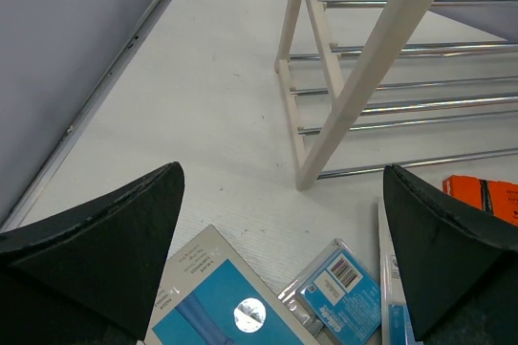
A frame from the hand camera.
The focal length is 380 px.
A vertical partition drawn in the image halfway between the orange pack seen at column 500, row 199 and the small blister pack seen at column 334, row 295 splits the picture in two. Which part holds the small blister pack seen at column 334, row 295: right or left? -> left
If the orange pack seen at column 500, row 199 were slid sideways to the nearer side edge of the photo, which edge would it reach, left or right? -> right
Gripper's trailing side when heading for the small blister pack seen at column 334, row 295, camera view: left or right? -> left
